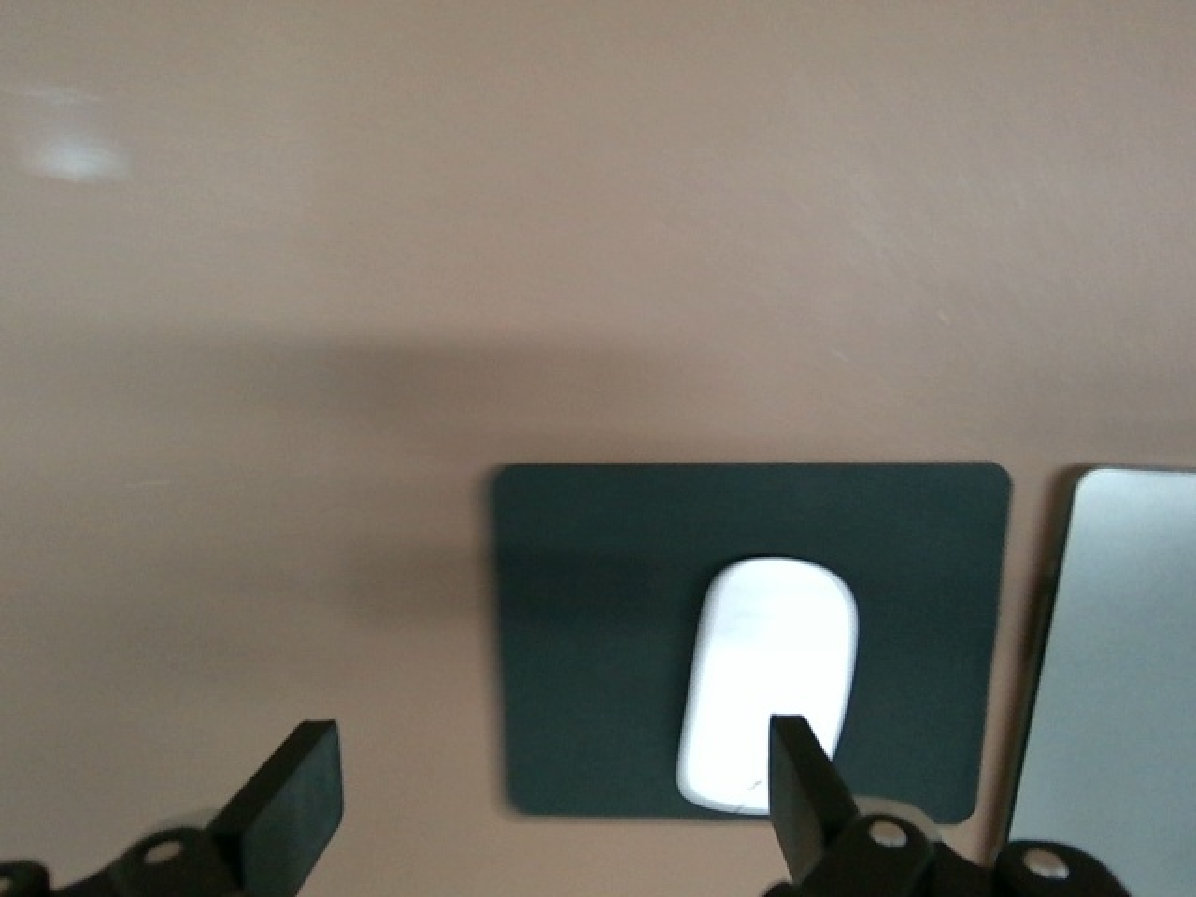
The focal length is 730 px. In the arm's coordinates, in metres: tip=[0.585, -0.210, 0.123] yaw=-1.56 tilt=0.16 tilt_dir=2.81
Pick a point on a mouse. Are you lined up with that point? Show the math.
Mouse: pixel (778, 625)
Where the gripper would land: (595, 530)
Gap right in the picture ≈ 0.073 m
Gap up in the picture ≈ -0.036 m
Picture right, in the arm's axes = (cos(yaw), sin(yaw)) = (cos(-1.56), sin(-1.56)) = (0.011, -1.000)
Picture up, in the arm's axes = (-sin(yaw), cos(yaw)) = (1.000, 0.011)
Move = gap right * picture right + gap up * picture up = 0.073 * (0.011, -1.000) + (-0.036) * (1.000, 0.011) = (-0.035, -0.073) m
Goal = tip + move = (0.585, -0.210) + (-0.035, -0.073) = (0.550, -0.283) m
Length of the move = sqrt((-0.035)^2 + (-0.073)^2) = 0.081 m
Lined up (within 0.02 m)? 0.081 >= 0.02, so no
